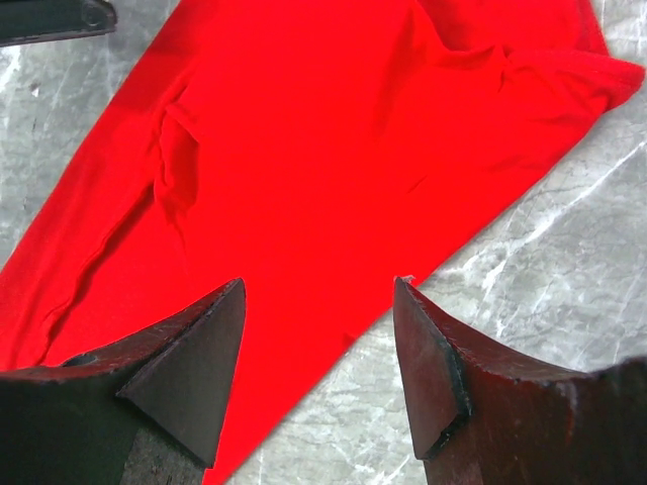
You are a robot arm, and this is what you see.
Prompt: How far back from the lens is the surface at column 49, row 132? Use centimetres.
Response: 36.5 centimetres

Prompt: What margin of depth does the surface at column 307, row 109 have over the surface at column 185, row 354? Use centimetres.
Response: 18.8 centimetres

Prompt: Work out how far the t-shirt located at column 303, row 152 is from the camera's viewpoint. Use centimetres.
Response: 28.0 centimetres

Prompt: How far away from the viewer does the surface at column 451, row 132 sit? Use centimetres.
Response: 25.0 centimetres

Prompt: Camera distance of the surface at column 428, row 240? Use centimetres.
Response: 25.7 centimetres

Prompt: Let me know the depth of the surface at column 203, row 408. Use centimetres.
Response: 10.3 centimetres

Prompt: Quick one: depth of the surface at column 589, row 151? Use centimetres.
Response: 23.2 centimetres

